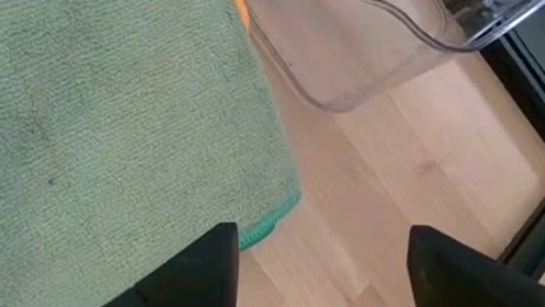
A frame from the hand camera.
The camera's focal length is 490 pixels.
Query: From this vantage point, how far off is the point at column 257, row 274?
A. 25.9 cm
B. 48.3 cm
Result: A
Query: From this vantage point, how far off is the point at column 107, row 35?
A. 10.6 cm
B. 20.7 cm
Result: B
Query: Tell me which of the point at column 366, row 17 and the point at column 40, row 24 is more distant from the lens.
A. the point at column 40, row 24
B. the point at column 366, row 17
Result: B
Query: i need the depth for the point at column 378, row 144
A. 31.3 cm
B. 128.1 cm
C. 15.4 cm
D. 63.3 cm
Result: A
